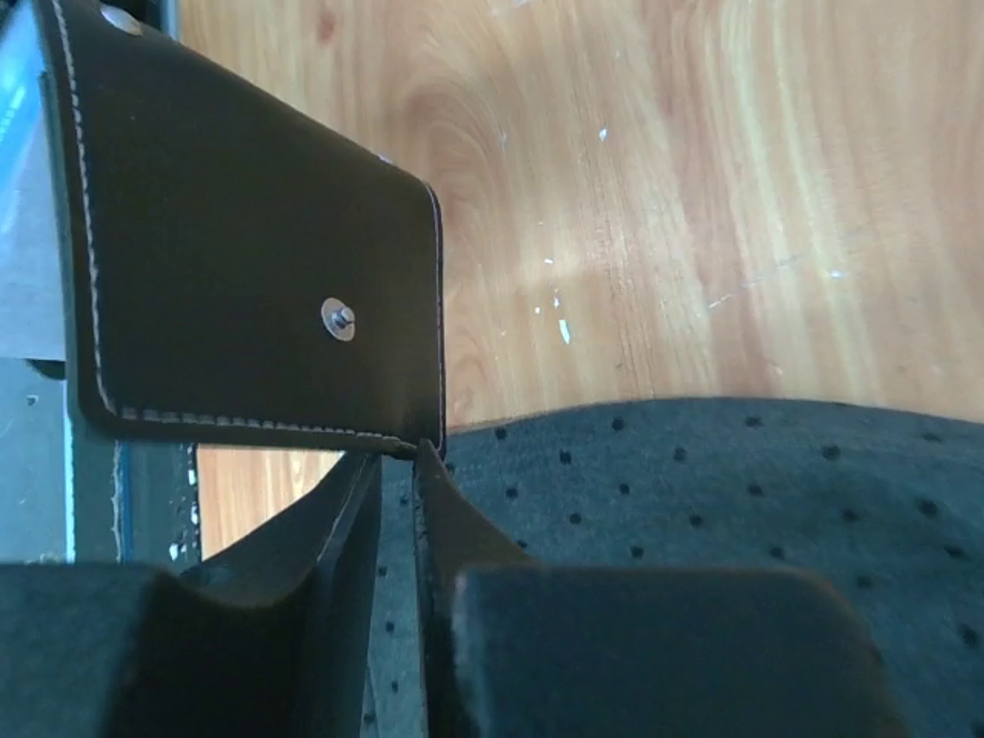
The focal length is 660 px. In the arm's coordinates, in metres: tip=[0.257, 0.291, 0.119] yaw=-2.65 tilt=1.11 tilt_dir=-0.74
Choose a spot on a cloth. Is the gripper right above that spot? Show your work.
Cloth: at (898, 500)
Spot straight below the gripper: (553, 455)
Offset right in the image ≈ 0.095 m
Offset up in the image ≈ -0.011 m
Image right, in the arm's axes = (cos(yaw), sin(yaw)) = (cos(-2.65), sin(-2.65)) = (-0.882, -0.472)
Image up, in the arm's axes = (-sin(yaw), cos(yaw)) = (0.472, -0.882)
Move = offset right × image right + offset up × image up = 0.095 × (-0.882, -0.472) + (-0.011) × (0.472, -0.882) = (-0.089, -0.035) m
New position = tip + move = (0.257, 0.291) + (-0.089, -0.035) = (0.168, 0.256) m
Length of the move = √((-0.089)² + (-0.035)²) = 0.096 m
Lined up (within 0.02 m)? 0.096 ≥ 0.02, so no
